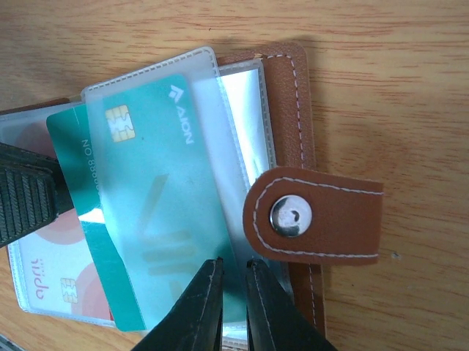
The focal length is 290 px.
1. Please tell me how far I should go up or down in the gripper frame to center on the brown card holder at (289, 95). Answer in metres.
Up 0.056 m
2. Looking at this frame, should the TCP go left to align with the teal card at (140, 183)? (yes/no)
Yes
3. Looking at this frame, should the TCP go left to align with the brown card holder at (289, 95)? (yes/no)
No
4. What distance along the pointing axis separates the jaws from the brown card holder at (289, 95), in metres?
Approx. 0.016 m
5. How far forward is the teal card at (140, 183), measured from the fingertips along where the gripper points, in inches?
Approx. 0.6 in
